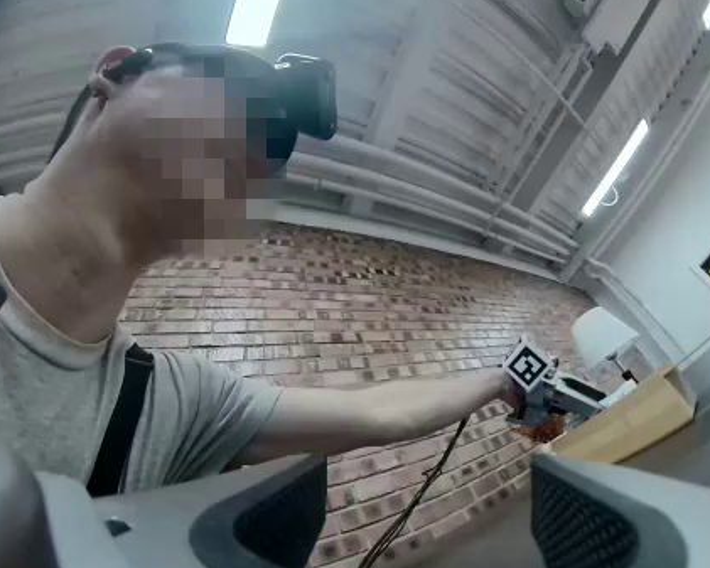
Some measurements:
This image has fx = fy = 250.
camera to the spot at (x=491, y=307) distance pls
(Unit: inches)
52.6
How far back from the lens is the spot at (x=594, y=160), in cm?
189.2
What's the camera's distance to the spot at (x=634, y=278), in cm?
179.7
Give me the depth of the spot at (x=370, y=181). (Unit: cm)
154.7
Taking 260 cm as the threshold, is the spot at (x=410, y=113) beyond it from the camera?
No
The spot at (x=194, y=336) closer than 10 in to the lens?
No
